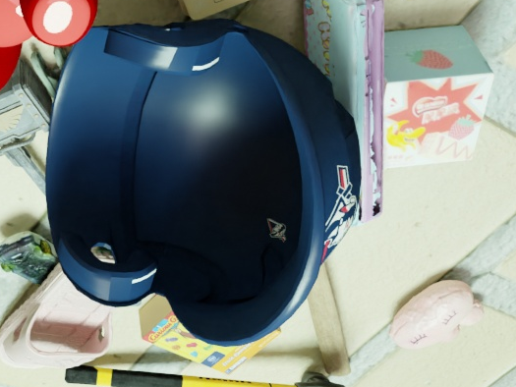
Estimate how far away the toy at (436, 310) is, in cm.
103.1
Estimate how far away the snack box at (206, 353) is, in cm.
98.5
